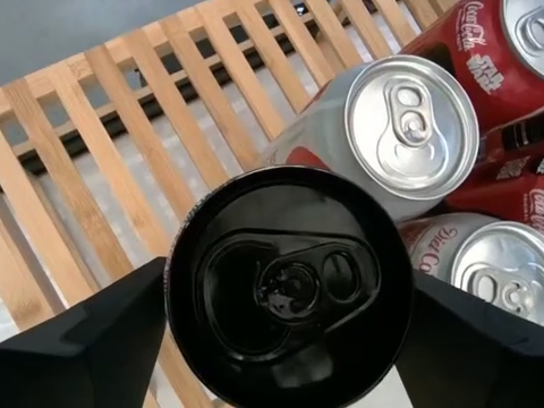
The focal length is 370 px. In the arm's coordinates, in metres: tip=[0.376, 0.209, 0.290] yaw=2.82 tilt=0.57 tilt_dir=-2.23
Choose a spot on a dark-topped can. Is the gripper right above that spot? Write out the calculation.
Dark-topped can: pixel (286, 283)
Going straight down, the gripper lands at: (266, 272)
Error right in the image: about -0.003 m
Error up in the image: about -0.003 m
Image right, in the arm's axes = (cos(yaw), sin(yaw)) = (cos(2.82), sin(2.82)) = (-0.949, 0.316)
Image up, in the arm's axes = (-sin(yaw), cos(yaw)) = (-0.316, -0.949)
Move = error right * image right + error up * image up = -0.003 * (-0.949, 0.316) + (-0.003) * (-0.316, -0.949) = (0.004, 0.002) m
New position = tip + move = (0.376, 0.209) + (0.004, 0.002) = (0.380, 0.211) m
Distance to move = sqrt(0.004^2 + 0.002^2) = 0.004 m
Lined up (within 0.02 m)? 0.004 < 0.02, so yes
